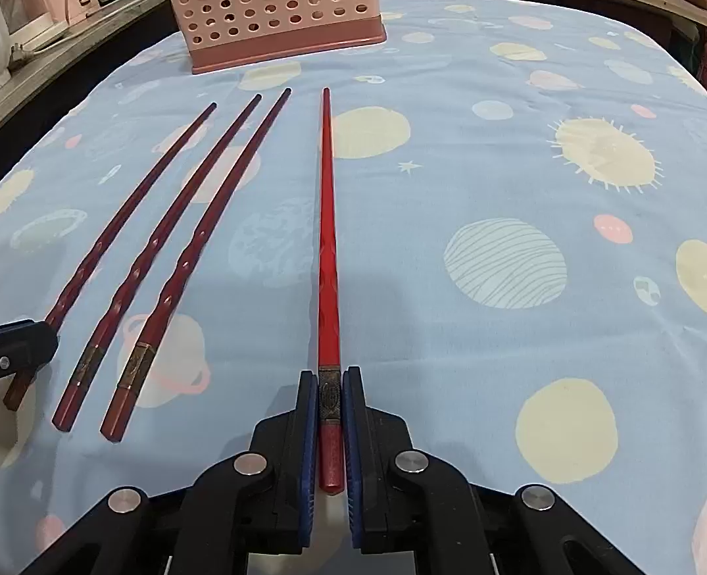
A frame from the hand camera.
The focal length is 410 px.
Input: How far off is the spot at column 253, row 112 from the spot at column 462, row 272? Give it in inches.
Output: 7.1 inches
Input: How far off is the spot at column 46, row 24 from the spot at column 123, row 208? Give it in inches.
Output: 24.0 inches
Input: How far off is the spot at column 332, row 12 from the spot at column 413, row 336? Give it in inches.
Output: 11.5 inches
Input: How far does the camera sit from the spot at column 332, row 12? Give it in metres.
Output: 0.287 metres
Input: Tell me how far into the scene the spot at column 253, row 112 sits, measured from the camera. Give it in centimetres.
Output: 24.7 centimetres
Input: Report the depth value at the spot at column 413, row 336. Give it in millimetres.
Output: 137 millimetres
